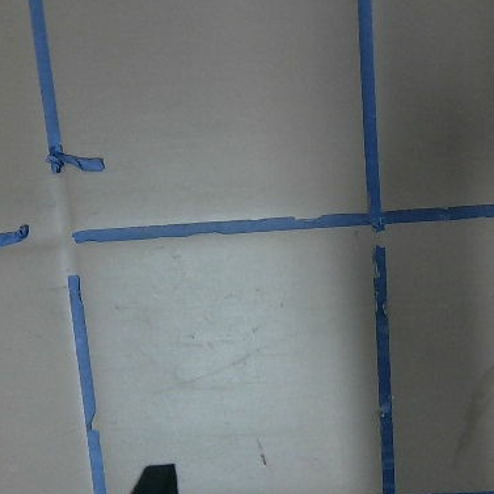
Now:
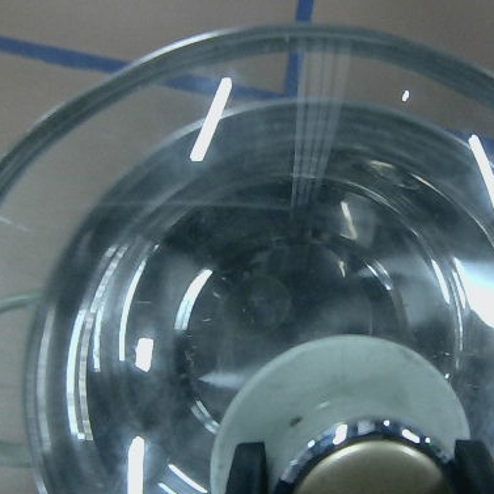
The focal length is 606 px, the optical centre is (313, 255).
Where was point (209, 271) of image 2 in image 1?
out of view
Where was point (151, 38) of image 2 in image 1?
out of view
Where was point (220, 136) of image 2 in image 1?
out of view
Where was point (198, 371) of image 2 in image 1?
out of view
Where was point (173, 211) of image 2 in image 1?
out of view
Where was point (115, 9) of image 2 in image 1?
out of view
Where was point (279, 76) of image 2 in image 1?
out of view
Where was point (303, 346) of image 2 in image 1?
out of view
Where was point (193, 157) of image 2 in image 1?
out of view
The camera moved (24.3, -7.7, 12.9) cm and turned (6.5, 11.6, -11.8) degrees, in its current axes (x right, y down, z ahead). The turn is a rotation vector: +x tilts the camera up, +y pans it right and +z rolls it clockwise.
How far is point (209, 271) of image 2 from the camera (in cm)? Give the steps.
Match in image 1: out of view, so can't triangulate
Depth by eye ≈ 27.1 cm
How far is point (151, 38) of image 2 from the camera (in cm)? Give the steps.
Match in image 1: out of view, so can't triangulate
Depth by eye ≈ 35.8 cm
